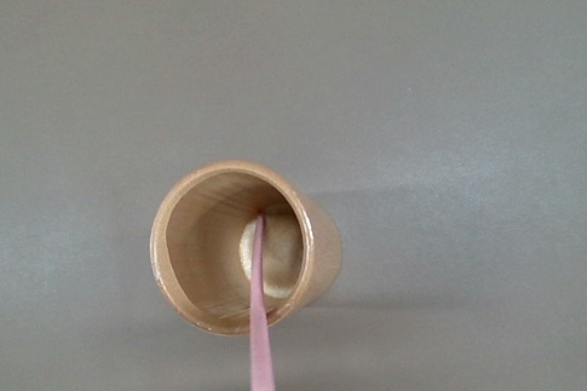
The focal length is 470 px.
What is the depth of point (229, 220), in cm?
31.1
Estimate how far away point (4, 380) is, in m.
0.390
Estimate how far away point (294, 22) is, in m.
0.336
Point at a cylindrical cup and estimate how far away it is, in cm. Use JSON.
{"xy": [201, 241], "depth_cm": 27.9}
